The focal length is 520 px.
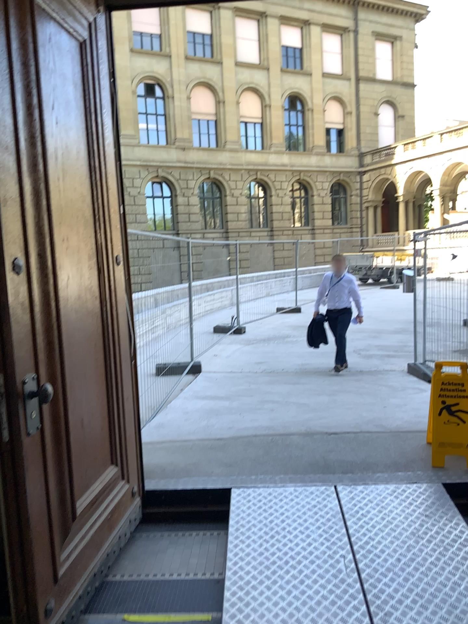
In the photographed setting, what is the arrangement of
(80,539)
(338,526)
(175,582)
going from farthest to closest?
(338,526)
(175,582)
(80,539)

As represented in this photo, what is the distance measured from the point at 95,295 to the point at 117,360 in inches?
17.6

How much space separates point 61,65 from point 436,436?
2.80m

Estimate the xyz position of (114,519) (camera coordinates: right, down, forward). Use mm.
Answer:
(-593, 1071, 2596)

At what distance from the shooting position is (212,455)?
3584 mm

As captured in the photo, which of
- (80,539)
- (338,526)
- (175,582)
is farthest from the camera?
(338,526)

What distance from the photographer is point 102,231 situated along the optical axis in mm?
2580

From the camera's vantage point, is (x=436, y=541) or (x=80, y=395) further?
(x=436, y=541)

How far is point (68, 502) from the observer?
6.90ft

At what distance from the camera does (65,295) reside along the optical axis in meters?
2.15

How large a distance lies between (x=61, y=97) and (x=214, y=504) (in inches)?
90.8

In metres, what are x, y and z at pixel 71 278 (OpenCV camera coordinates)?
(-0.69, -0.12, 2.20)

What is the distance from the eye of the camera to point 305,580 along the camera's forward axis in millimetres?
2283

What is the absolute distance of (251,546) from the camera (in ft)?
8.29

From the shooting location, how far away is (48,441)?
76.5 inches

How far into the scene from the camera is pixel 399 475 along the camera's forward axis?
3084 millimetres

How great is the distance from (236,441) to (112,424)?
140cm

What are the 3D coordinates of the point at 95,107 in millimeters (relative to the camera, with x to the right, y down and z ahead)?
(-654, -938, 2459)

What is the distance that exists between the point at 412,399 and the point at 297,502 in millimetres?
2268

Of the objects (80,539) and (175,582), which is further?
(175,582)

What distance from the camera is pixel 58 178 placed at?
2.12 meters

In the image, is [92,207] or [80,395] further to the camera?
[92,207]

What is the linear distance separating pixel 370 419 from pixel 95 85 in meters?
3.18
